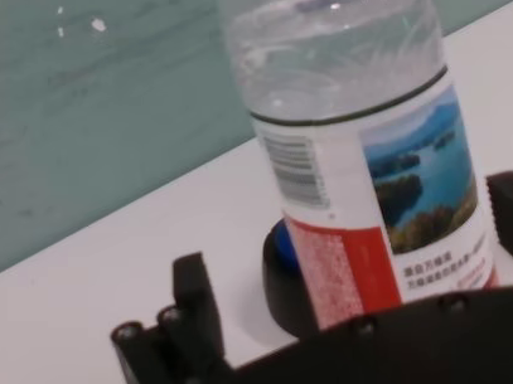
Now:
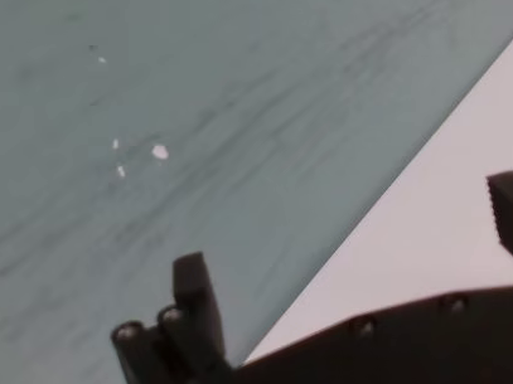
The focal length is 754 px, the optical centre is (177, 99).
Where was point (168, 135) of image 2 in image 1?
[108, 13]
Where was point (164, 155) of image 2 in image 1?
[102, 28]
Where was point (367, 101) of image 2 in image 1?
hidden
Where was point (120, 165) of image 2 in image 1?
[61, 27]
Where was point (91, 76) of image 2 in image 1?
out of view
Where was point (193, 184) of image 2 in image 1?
[124, 56]
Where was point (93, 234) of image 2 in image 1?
[27, 72]
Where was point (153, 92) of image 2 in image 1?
out of view
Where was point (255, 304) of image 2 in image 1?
[161, 161]
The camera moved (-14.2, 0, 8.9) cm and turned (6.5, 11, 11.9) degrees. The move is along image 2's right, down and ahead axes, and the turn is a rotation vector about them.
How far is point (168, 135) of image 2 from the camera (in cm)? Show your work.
Match in image 1: (108, 13)
Lens distortion: small
With the camera's turn undone = (108, 13) rotated by (-6.5, -11, -11.9) degrees = (-49, 129)
Parallax in x = -49 - 168 = -217 px
Pixels from centre = -49 - 177 = -226 px
Depth = (focal length * move right - pixels from centre * move ahead) / parallax = (754 * (-14.2) - (-226) * 8.9) / (-217) = (-10706.8 - (-2011.4)) / (-217) = -8695.4 / (-217) = 40.1 cm
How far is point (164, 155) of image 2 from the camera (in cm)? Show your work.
Match in image 1: (102, 28)
Lens distortion: small
With the camera's turn undone = (102, 28) rotated by (-6.5, -11, -11.9) degrees = (-52, 145)
Parallax in x = -52 - 164 = -216 px
Pixels from centre = -52 - 177 = -229 px
Depth = (focal length * move right - pixels from centre * move ahead) / parallax = (754 * (-14.2) - (-229) * 8.9) / (-216) = (-10706.8 - (-2038.1)) / (-216) = -8668.7 / (-216) = 40.1 cm
